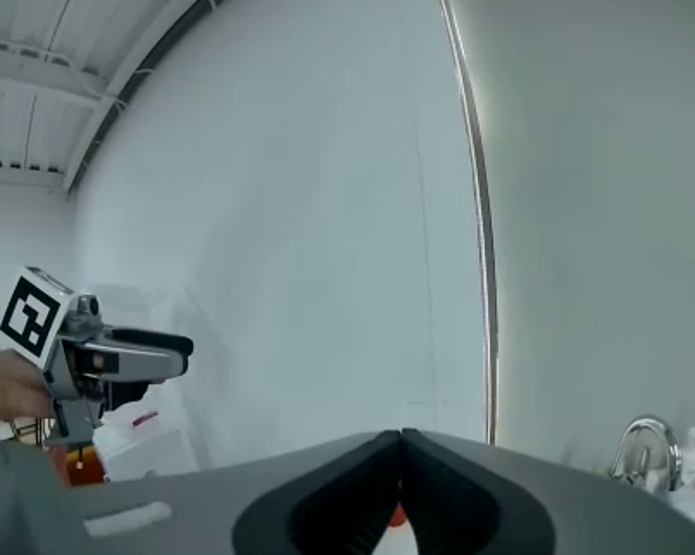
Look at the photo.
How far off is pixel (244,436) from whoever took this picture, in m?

0.738 m

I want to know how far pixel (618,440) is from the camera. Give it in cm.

36.3 cm

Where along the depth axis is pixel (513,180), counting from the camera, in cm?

52.4 cm

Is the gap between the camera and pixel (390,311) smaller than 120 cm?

yes

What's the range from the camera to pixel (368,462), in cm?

7.7 cm

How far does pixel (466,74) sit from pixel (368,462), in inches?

32.9 in

